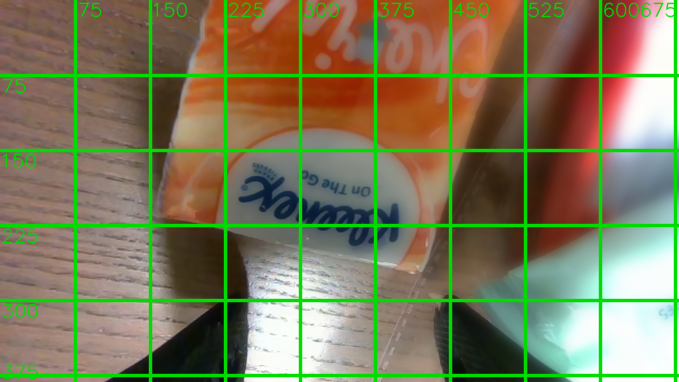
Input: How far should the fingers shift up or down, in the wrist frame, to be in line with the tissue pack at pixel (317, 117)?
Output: up by 5.8 centimeters
